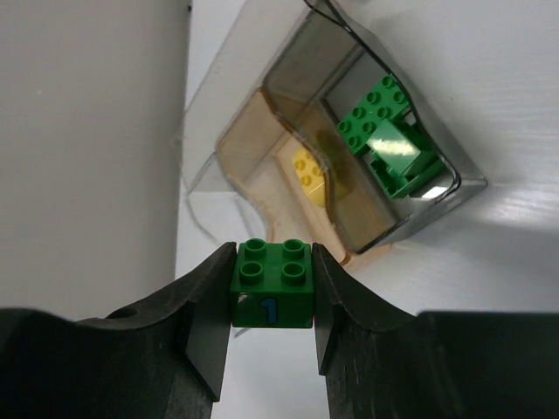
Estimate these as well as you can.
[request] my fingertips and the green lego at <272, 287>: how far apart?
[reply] 1.0 inches.
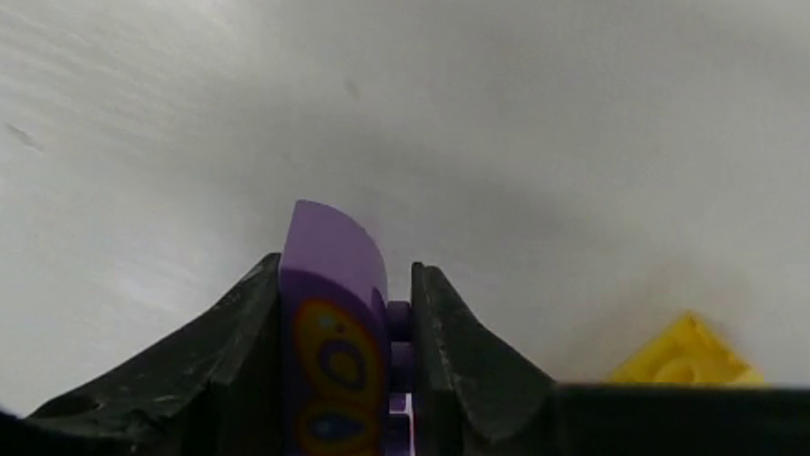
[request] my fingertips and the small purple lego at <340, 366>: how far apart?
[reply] 1.1 inches.
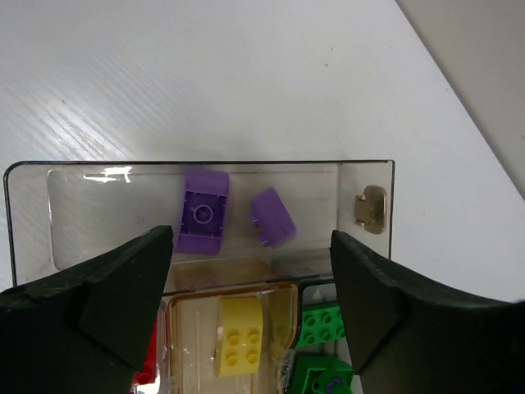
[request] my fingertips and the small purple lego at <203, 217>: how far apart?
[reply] 3.2 inches.
